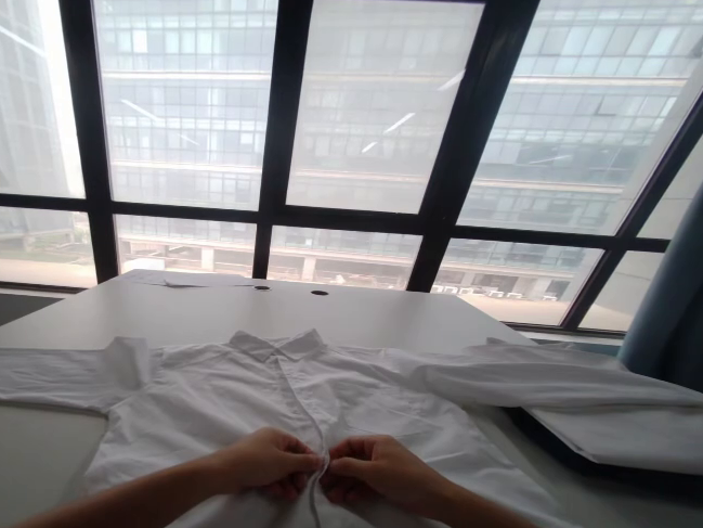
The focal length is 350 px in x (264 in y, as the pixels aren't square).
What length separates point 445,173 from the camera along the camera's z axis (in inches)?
70.67

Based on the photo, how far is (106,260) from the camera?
1628 millimetres

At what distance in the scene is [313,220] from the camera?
65.72 inches

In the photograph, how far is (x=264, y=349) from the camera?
622 mm

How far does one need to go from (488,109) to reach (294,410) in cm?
182.5

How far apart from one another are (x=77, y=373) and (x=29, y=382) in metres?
0.065

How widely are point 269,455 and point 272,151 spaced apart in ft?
5.109

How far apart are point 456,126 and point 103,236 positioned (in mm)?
1741

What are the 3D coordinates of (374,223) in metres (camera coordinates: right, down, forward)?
(0.090, -0.250, 1.793)

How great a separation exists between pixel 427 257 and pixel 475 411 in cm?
138.7

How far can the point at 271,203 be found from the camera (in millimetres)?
1562

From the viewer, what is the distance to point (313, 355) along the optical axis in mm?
644

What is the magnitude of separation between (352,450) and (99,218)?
1.800m

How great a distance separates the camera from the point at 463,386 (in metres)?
0.587

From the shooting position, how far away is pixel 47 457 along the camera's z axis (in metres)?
0.270

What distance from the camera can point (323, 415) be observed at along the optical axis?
415 mm

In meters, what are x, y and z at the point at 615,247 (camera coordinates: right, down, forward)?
(1.300, -0.081, 2.217)

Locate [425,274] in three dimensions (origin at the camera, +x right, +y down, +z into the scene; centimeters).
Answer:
(36.3, 8.3, 195.5)
